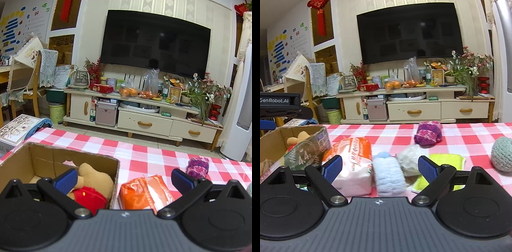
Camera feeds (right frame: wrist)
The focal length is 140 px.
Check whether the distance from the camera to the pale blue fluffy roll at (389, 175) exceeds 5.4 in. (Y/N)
Y.

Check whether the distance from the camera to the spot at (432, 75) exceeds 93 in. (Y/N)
N.

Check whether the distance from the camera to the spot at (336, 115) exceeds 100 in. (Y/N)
N.

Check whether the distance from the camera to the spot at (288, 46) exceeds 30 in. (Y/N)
Y.

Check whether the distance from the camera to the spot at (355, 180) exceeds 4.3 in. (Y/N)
Y.

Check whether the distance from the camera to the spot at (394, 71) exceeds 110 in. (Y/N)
N.

